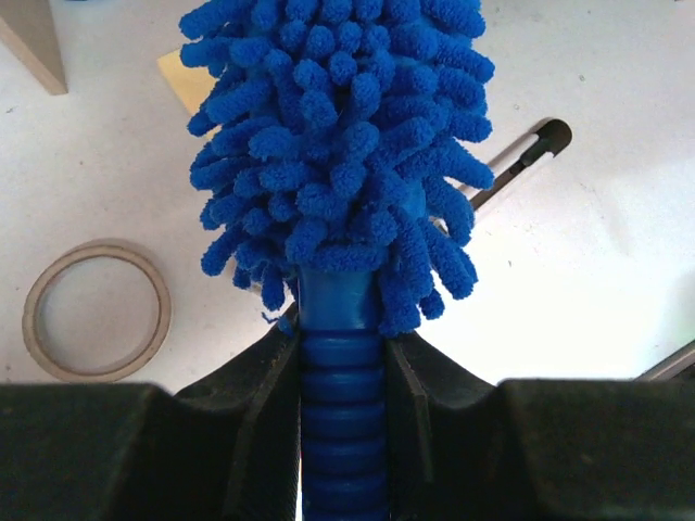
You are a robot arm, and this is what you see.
Looking at this photo, is the spot at pixel (24, 207) farther from the camera than the spot at pixel (582, 96)? (Y/N) N.
Looking at this photo, is the spot at pixel (414, 224) farther from the camera than the spot at pixel (86, 148)? (Y/N) N.
Looking at this photo, is the spot at pixel (68, 42) farther from the camera than the spot at pixel (411, 115)? (Y/N) Y.
What's the as-the-crow-flies distance from the spot at pixel (24, 207) to the spot at pixel (411, 115)? In centimeters, please. About 30 cm.
More than 68 cm between the camera and the spot at pixel (446, 304)? (Y/N) N.
